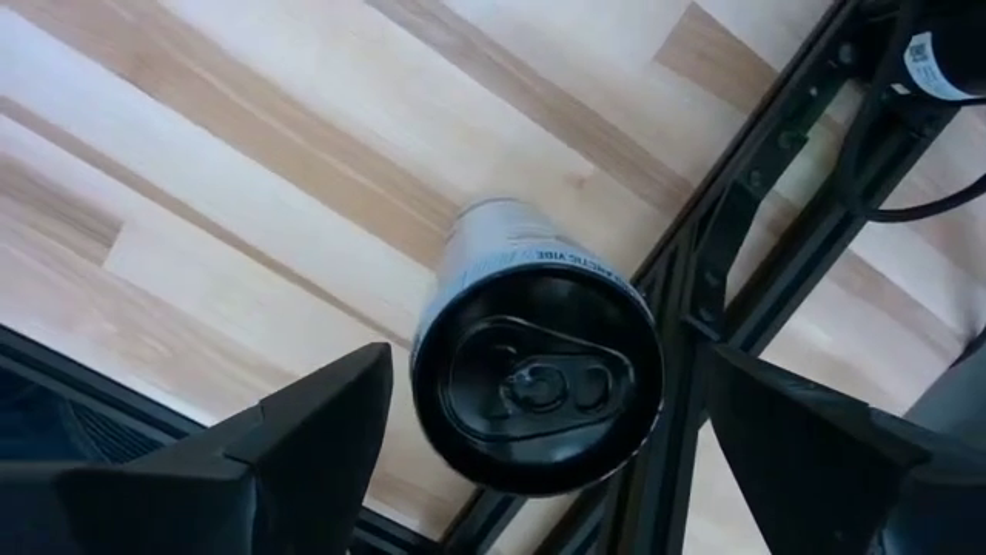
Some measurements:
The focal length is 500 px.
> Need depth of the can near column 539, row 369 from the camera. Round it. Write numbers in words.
Eleven centimetres
